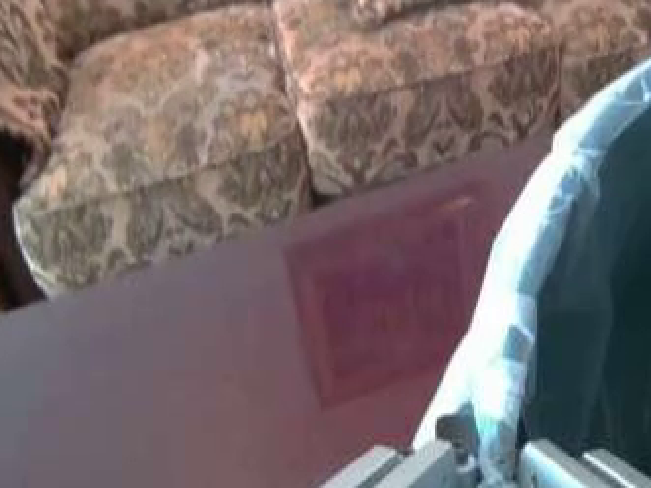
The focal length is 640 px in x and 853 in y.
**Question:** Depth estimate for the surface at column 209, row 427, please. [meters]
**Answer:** Approximately 0.699 m.

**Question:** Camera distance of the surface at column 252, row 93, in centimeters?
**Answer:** Approximately 134.0 cm.

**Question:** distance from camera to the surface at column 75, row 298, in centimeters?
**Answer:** Approximately 90.2 cm.

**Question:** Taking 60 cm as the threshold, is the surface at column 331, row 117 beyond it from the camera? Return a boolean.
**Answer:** True

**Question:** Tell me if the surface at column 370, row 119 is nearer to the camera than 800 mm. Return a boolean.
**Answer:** False

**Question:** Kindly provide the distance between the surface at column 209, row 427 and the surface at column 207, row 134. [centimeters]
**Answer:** Approximately 65.9 cm.

